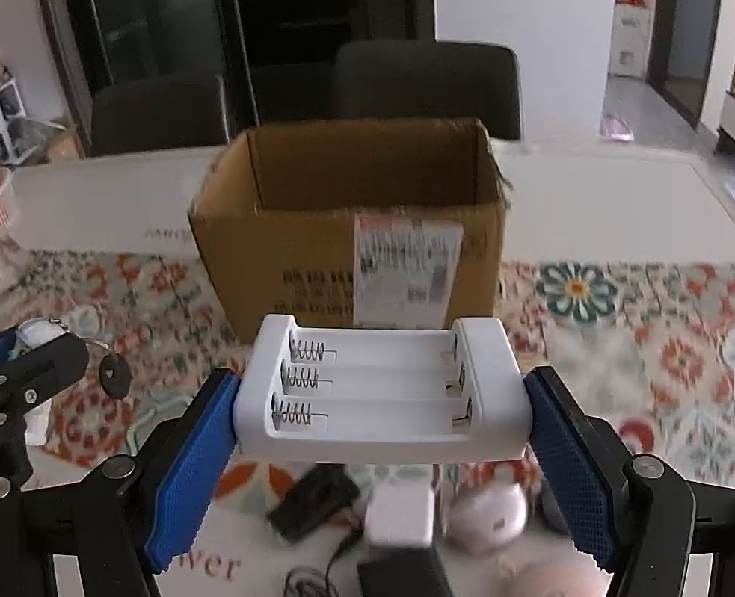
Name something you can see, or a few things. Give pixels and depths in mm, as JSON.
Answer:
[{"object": "white battery charger", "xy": [380, 390], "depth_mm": 123}, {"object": "white plug cube", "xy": [399, 517], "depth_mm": 280}, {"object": "black flashlight", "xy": [313, 502], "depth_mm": 295}]

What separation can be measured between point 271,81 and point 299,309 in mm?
2143

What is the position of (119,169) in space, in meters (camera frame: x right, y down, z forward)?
(-0.469, -0.230, 0.751)

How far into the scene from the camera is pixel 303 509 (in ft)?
0.96

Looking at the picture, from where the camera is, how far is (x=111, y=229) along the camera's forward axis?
0.61 metres

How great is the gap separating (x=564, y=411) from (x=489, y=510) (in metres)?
0.22

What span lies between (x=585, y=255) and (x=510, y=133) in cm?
42.2

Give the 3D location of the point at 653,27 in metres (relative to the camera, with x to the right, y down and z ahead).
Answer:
(2.240, -2.063, 2.613)

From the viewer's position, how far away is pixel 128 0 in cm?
138.3

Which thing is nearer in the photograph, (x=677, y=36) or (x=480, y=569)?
(x=480, y=569)

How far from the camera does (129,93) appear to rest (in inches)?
31.66

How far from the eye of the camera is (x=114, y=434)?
367 mm

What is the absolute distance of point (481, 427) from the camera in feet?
0.35

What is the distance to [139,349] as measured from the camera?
441 millimetres

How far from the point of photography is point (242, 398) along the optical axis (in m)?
0.11

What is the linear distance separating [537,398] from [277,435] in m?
0.06

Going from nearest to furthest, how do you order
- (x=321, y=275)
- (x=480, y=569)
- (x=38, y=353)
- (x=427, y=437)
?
(x=427, y=437), (x=38, y=353), (x=480, y=569), (x=321, y=275)

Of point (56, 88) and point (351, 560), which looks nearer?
point (351, 560)
